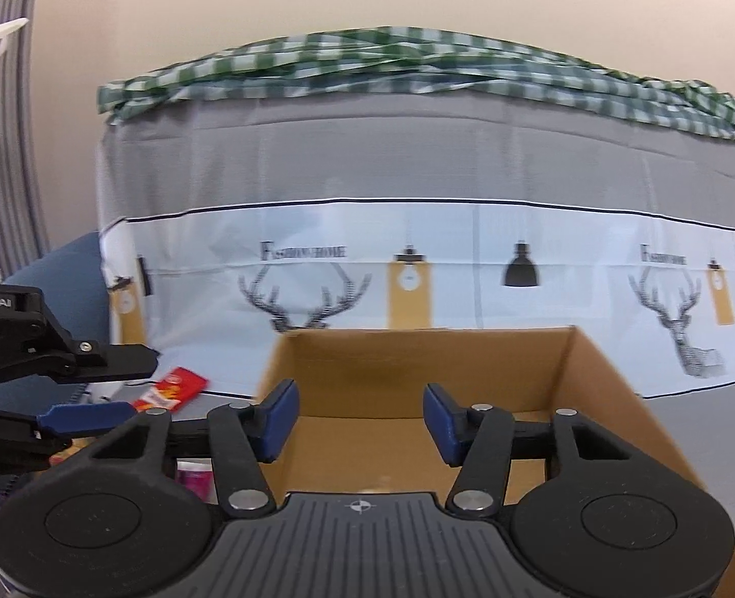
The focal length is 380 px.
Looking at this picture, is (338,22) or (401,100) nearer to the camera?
(401,100)

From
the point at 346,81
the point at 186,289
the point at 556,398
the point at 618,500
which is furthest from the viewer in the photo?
the point at 186,289

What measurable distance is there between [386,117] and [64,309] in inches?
19.80

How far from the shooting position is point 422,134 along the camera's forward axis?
0.509 m

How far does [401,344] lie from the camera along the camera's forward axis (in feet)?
1.075

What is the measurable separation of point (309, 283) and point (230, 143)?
0.795 ft

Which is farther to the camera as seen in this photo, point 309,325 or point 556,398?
point 309,325

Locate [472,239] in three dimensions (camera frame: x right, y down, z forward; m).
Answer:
(0.149, -0.084, 0.528)

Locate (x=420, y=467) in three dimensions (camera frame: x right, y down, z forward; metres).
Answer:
(0.046, 0.147, 0.309)

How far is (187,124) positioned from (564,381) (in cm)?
61.0

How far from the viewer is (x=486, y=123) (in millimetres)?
507

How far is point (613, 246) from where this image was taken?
0.513 meters

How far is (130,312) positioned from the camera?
45.7 cm

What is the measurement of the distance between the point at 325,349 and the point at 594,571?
30.0 centimetres

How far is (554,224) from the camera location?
0.519 m

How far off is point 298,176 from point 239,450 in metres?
0.502

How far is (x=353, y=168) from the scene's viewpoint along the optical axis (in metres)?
0.522

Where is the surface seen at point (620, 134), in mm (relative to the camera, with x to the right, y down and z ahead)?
(439, -285, 509)

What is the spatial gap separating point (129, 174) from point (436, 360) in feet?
1.695

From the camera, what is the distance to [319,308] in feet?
1.743

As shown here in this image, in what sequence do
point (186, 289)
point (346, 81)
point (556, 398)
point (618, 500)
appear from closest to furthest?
1. point (618, 500)
2. point (556, 398)
3. point (346, 81)
4. point (186, 289)

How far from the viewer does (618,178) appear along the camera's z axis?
0.514 meters

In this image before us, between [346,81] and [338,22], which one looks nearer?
[346,81]
